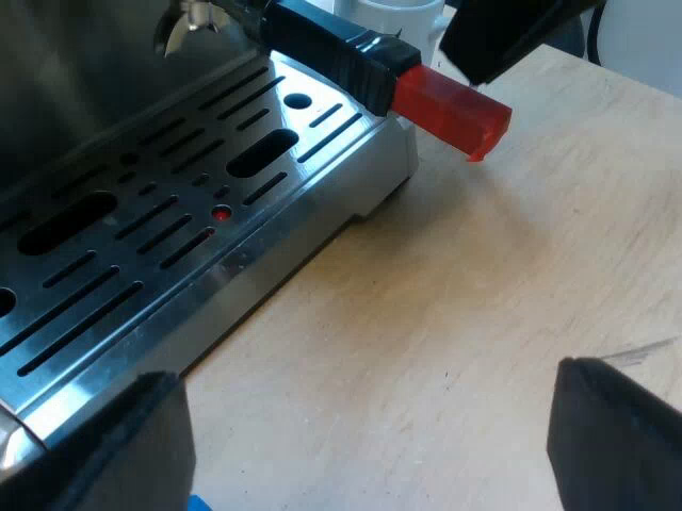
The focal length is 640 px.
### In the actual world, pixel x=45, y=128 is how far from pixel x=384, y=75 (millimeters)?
189

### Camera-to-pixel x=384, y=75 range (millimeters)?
264

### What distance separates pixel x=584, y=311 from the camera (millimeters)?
404

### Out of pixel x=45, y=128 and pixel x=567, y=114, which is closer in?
pixel x=45, y=128

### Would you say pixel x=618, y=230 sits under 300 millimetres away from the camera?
No

